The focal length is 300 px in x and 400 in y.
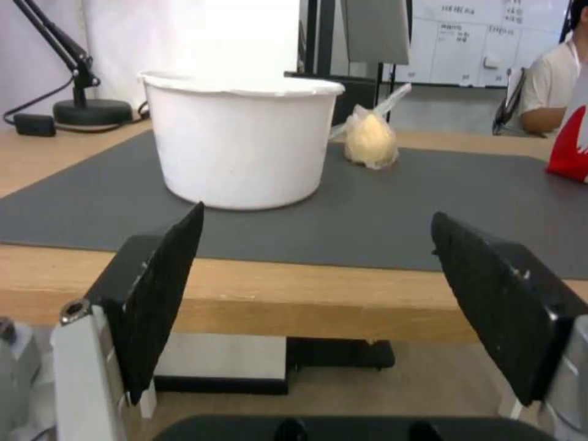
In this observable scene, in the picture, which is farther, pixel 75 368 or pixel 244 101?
pixel 244 101

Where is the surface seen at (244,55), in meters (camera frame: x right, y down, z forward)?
(-0.126, -0.330, 0.794)

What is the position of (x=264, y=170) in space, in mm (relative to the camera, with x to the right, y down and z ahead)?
(-27, -37, 297)

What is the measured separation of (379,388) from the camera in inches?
46.05

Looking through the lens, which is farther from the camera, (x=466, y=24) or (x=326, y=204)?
(x=466, y=24)

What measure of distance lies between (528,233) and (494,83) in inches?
123.48

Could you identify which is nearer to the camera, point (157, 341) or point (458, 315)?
point (157, 341)

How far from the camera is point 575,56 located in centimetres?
177.1

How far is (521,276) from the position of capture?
8.0cm

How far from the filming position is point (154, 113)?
0.968ft

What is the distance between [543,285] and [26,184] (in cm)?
45.4

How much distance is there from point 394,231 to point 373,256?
0.055 meters

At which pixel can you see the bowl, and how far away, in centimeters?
(241,144), 27.8 centimeters

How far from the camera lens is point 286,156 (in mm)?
301

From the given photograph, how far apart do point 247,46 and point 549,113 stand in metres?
1.822

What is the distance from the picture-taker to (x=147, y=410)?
1029 mm

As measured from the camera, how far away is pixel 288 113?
280 millimetres

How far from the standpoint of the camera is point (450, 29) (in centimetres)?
266.2
